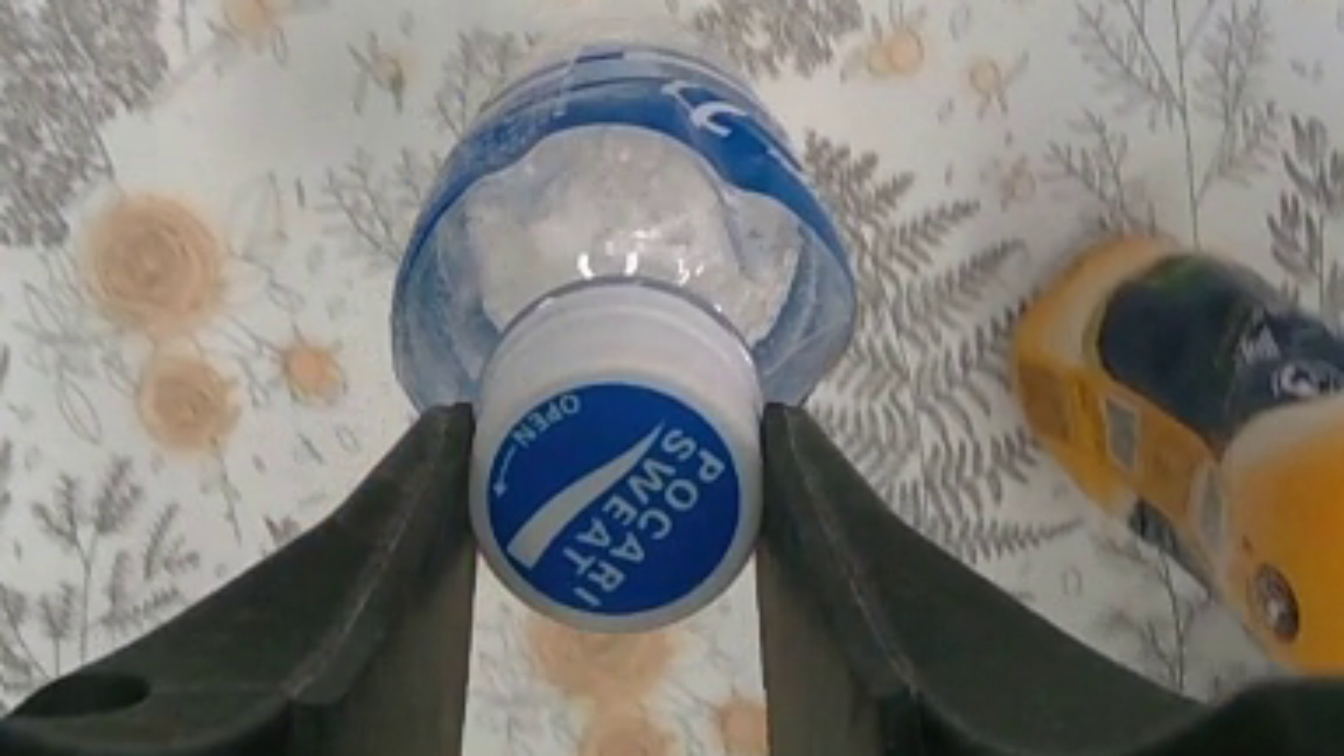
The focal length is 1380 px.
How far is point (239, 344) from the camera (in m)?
0.399
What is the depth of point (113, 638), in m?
0.414
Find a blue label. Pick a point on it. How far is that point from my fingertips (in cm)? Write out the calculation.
Where the fingertips would meet: at (622, 434), depth ≈ 14.9 cm
Blue label: at (614, 488), depth ≈ 13.4 cm
Ahead = object depth − fingertip depth = 13.4 − 14.9 = -1.5 cm
Right of the fingertips ≈ -0.1 cm
Down from the fingertips ≈ 0.3 cm
Total distance = √(ahead² + right² + down²) = √((-1.5)² + (-0.1)² + 0.3²) = 1.5 cm
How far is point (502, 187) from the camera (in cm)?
16.9
